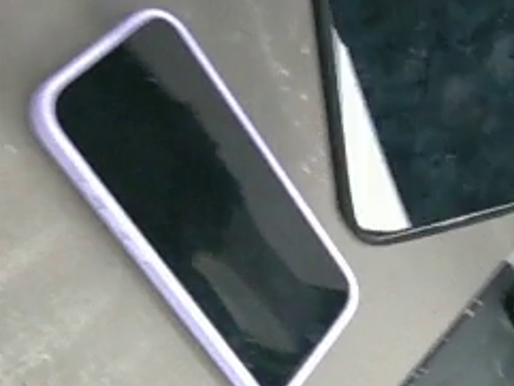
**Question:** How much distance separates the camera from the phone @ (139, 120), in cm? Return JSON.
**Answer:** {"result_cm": 30.5}

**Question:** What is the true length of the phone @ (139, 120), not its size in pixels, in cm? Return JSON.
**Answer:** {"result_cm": 15.4}

